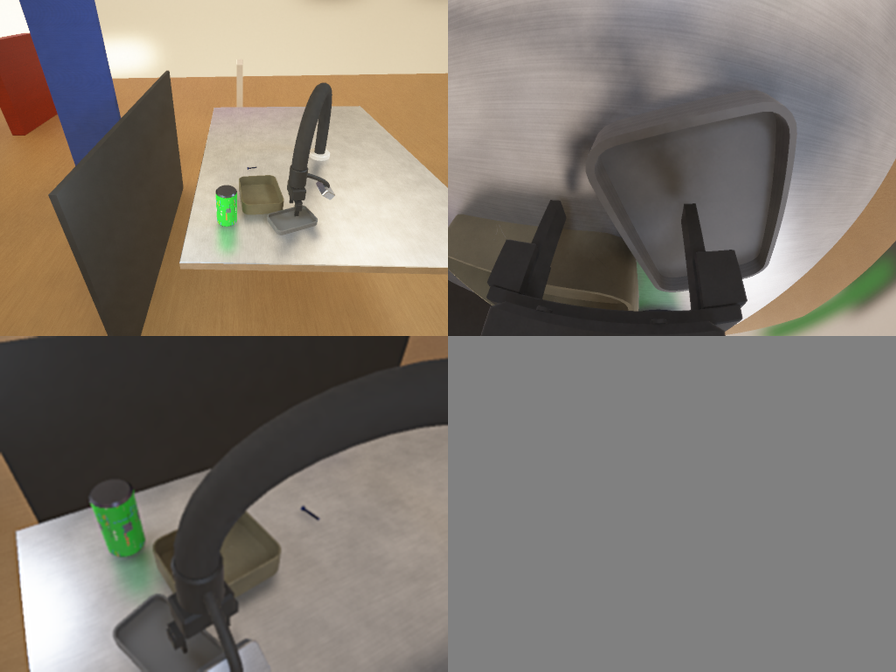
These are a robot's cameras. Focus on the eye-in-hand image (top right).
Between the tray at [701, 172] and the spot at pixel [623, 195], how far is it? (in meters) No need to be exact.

0.04 meters

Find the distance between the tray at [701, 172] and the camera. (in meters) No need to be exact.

0.10 meters

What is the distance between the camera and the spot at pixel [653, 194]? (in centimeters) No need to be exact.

11 centimeters

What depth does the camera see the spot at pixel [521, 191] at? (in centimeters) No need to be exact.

11 centimeters

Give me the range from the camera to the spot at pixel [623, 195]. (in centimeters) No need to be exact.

11 centimeters

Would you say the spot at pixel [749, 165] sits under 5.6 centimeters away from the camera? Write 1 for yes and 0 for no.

0

